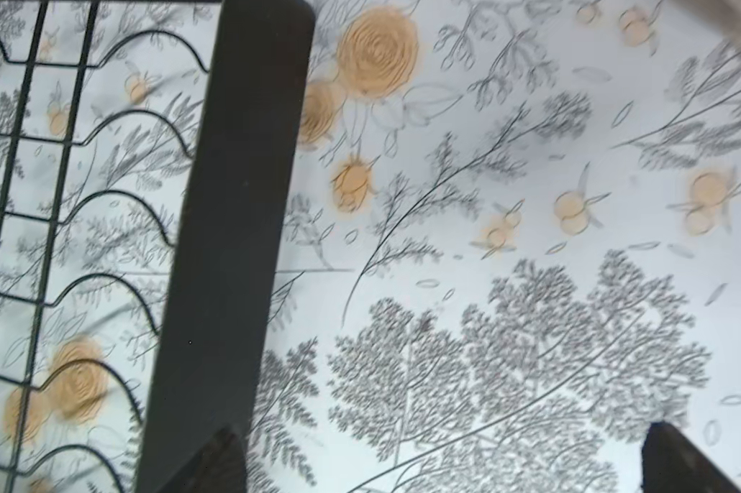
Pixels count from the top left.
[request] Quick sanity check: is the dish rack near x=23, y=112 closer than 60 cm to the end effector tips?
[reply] yep
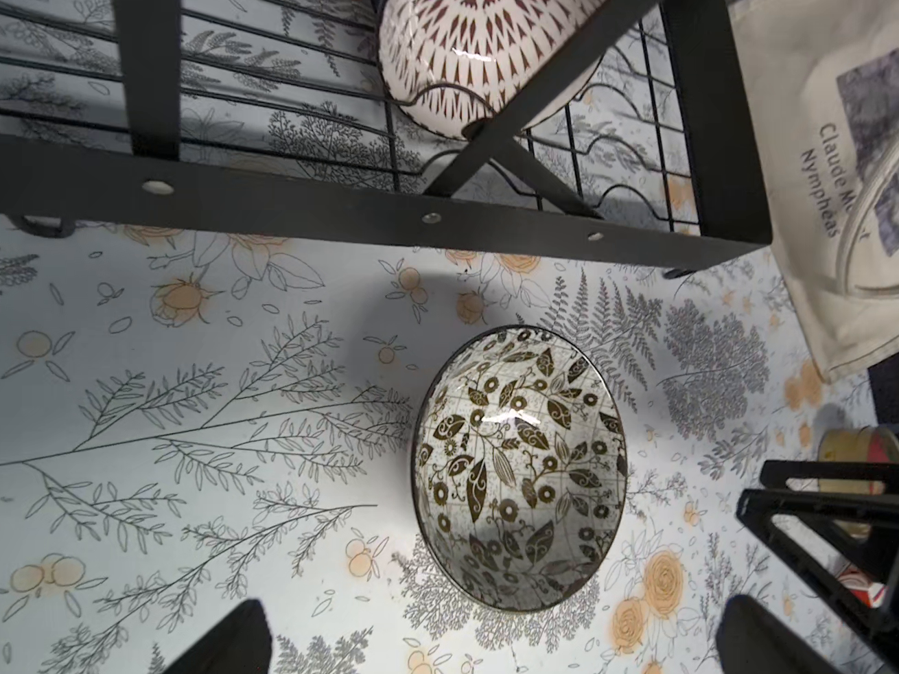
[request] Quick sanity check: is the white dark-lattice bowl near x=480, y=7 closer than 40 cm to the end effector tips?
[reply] yep
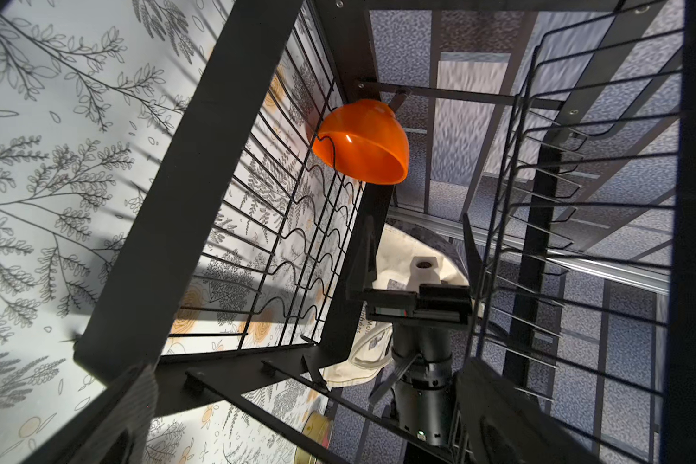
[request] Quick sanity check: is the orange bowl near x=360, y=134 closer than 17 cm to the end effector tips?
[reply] nope
